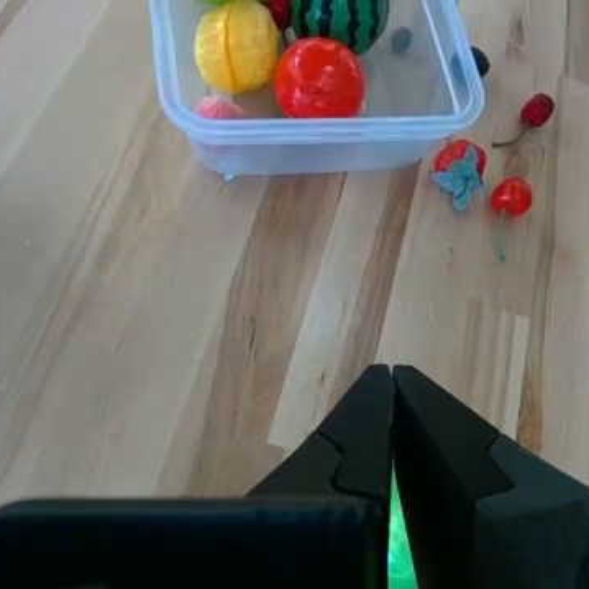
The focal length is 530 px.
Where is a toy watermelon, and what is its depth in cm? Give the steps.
Location: (350, 30)
Endpoints: (292, 27), (384, 27)
Span in pixels = 384 - 292 = 92 px
Actual span ≈ 5.8 cm
Distance = focal length * actual span / span in pixels = 530 * 5.8 / 92 = 33.4 cm
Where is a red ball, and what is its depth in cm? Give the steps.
Location: (320, 81)
Endpoints: (274, 77), (363, 77)
Span in pixels = 363 - 274 = 89 px
Actual span ≈ 5.2 cm
Distance = focal length * actual span / span in pixels = 530 * 5.2 / 89 = 31.0 cm
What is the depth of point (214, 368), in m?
0.27
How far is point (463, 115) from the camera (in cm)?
27.2
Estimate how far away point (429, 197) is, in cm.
33.5
